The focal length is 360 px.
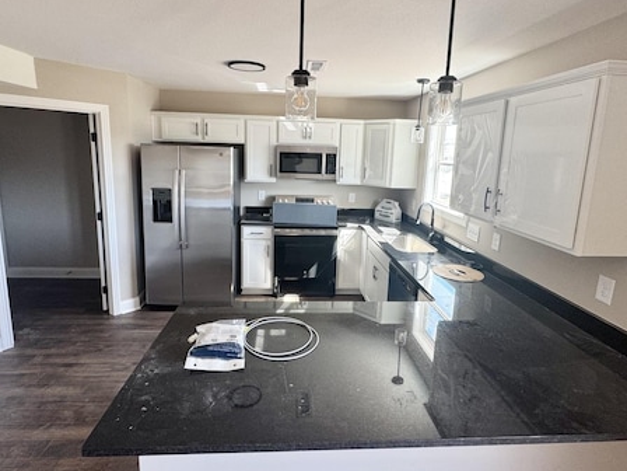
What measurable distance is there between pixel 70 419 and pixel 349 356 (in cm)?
195

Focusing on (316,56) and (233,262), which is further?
(233,262)

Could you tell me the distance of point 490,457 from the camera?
4.71 ft

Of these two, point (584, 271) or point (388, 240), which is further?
point (388, 240)

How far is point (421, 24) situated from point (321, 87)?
202cm

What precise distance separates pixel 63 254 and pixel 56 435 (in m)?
3.17

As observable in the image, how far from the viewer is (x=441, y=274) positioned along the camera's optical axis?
8.26 ft

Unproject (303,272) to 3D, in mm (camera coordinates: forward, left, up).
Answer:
(4084, 118, -402)

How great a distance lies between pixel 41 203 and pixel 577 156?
5.42m

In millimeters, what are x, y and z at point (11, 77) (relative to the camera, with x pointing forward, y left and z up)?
(2638, 2251, 1181)

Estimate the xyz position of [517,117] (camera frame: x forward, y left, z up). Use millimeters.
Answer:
(1749, -1001, 586)

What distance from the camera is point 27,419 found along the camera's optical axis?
228cm

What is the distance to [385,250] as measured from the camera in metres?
3.14

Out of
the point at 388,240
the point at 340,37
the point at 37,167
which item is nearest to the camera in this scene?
the point at 340,37

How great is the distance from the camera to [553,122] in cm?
152

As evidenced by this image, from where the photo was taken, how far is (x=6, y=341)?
3.05 metres

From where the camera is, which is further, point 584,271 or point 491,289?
point 491,289

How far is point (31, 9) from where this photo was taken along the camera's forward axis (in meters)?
1.74

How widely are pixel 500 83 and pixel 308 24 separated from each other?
4.85ft

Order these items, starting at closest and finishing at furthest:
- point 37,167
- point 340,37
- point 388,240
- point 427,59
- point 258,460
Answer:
point 258,460 < point 340,37 < point 427,59 < point 388,240 < point 37,167

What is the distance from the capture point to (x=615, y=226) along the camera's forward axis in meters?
1.43

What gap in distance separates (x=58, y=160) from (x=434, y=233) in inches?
176

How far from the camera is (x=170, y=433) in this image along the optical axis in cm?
106
